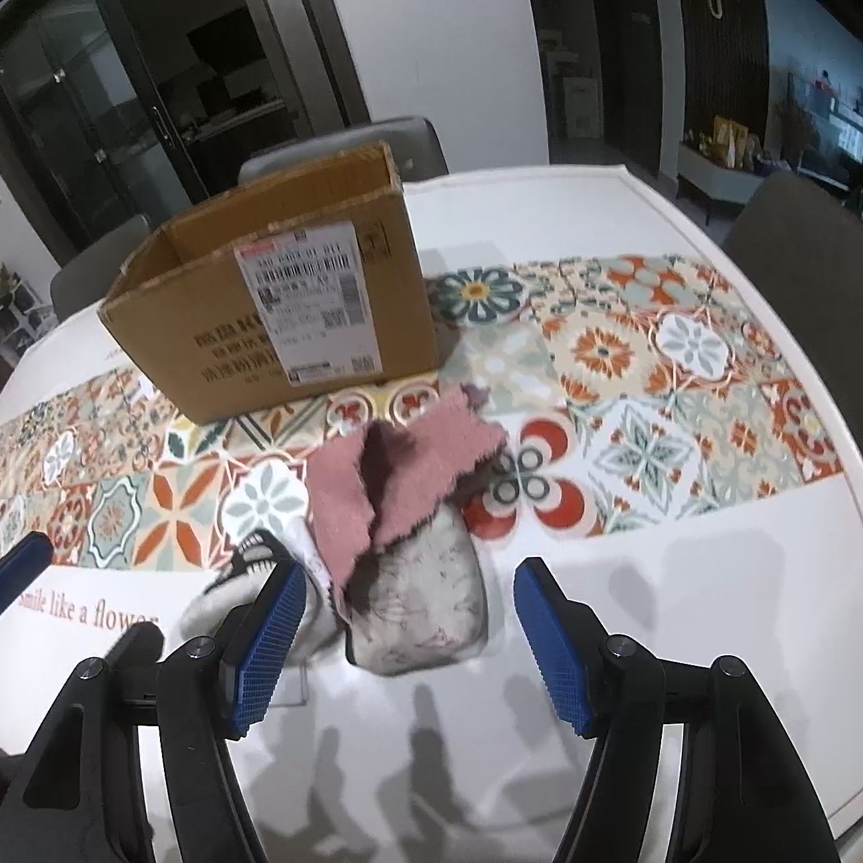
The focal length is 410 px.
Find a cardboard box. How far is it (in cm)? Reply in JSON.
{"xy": [286, 289], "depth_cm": 23.3}
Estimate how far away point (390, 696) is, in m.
0.20
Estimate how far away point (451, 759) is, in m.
0.17
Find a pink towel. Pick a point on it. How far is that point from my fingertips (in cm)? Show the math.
Where the fingertips would meet: pixel (411, 570), depth ≈ 12.9 cm
Pink towel: pixel (378, 480), depth ≈ 24.3 cm
Forward = object depth - fingertip depth = 24.3 - 12.9 = 11.4 cm
Right of the fingertips ≈ -1.9 cm
Down from the fingertips ≈ -2.3 cm
Straight-line distance = sqrt(forward^2 + right^2 + down^2) = sqrt(11.4^2 + (-1.9)^2 + (-2.3)^2) = 11.8 cm
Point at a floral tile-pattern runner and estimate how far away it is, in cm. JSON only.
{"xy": [643, 397], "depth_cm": 26.3}
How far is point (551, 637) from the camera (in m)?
0.09
